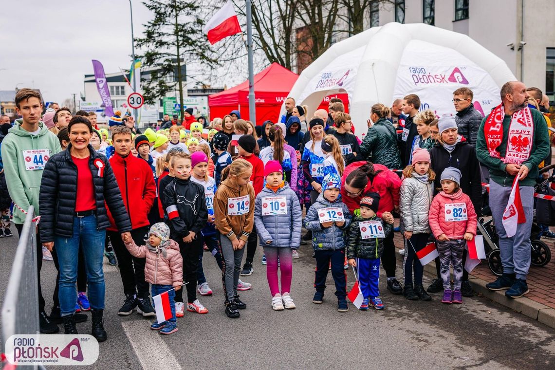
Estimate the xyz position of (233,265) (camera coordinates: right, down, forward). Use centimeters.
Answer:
(-48, 87, 558)

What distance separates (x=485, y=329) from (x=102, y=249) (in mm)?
3700

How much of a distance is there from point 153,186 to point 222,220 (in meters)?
0.89

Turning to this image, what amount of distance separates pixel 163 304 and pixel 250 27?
38.1 feet

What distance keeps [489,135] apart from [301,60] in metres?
26.4

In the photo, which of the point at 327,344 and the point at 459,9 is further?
the point at 459,9

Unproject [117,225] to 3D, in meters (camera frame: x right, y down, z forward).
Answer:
(-1.54, 0.39, 4.96)

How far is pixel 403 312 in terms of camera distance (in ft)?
18.0

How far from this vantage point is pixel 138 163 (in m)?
5.54

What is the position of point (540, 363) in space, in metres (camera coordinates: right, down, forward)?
(2.12, 1.44, 4.17)

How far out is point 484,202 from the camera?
274 inches

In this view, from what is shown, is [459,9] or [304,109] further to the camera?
[459,9]

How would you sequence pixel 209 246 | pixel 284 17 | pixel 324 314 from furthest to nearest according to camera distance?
pixel 284 17 → pixel 209 246 → pixel 324 314

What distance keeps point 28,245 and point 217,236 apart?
2552 millimetres

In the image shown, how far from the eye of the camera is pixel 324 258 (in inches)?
224

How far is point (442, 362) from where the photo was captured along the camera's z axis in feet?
13.8

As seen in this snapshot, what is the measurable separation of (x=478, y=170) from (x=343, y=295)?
2.19 metres

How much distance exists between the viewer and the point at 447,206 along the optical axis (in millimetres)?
5699

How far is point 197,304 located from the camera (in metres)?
5.59

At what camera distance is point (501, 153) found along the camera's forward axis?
5734 millimetres

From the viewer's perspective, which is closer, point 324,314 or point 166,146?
point 324,314

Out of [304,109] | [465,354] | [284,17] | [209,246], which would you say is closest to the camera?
[465,354]

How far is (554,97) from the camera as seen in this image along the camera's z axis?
26516mm
